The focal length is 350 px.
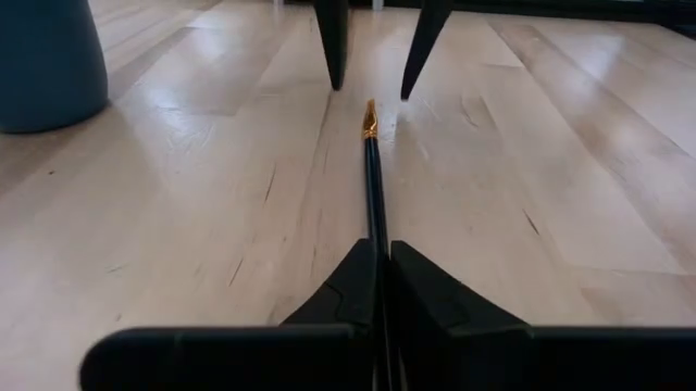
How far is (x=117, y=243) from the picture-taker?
5.14 inches

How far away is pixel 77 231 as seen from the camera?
134mm

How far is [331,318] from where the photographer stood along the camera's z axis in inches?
2.41

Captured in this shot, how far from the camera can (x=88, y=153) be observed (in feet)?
0.561

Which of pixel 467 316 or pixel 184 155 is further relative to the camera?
pixel 184 155

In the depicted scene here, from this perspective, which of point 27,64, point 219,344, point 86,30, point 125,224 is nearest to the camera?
point 219,344

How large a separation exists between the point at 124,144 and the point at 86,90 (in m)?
0.040

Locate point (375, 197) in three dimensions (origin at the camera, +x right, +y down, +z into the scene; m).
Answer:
(0.011, -0.001, 0.158)

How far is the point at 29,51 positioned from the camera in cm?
15.7

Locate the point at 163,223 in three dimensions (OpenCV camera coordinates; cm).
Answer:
(-7.5, 1.0, 14.0)

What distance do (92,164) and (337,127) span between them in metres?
0.125

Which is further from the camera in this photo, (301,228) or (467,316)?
(301,228)

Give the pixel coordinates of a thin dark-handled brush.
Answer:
(373, 186)

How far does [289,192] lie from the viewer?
6.26 inches

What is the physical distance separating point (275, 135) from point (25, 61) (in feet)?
0.378

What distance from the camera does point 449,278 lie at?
3.06 inches

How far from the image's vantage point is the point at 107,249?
129 mm

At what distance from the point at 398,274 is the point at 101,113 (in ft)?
0.676
